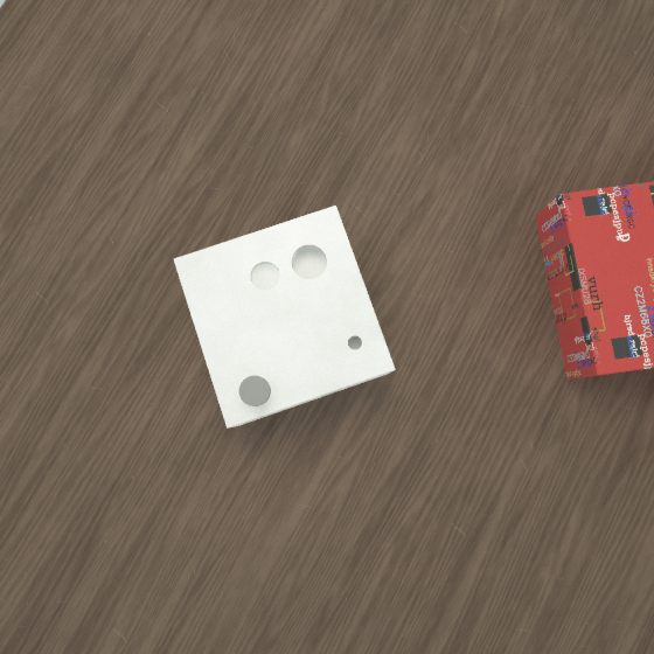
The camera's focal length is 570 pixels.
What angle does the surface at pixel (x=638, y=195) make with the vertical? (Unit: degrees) 90°
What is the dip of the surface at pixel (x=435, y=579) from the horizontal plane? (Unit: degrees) 0°
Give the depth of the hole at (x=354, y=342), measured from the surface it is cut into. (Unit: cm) 1cm
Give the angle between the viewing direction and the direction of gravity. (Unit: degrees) 8°
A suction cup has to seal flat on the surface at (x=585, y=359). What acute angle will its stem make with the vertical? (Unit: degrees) 90°
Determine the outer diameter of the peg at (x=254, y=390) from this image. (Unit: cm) 2cm
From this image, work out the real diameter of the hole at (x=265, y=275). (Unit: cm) 2cm
